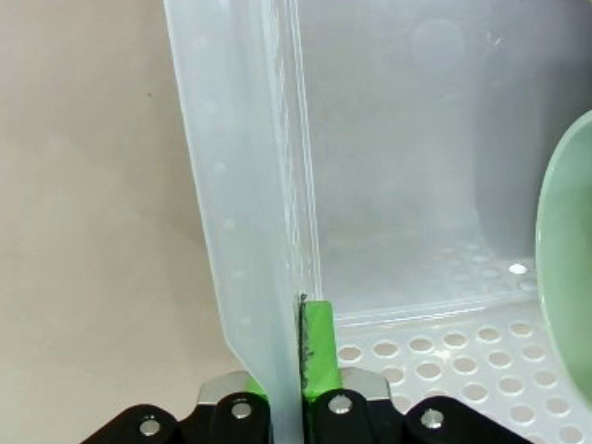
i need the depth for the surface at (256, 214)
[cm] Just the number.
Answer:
9.1
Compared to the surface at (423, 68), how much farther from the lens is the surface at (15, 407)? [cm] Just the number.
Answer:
5.2
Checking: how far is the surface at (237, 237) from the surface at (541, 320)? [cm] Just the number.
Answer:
14.7
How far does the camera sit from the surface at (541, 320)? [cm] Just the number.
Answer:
19.5
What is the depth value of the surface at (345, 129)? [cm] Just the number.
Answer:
17.2
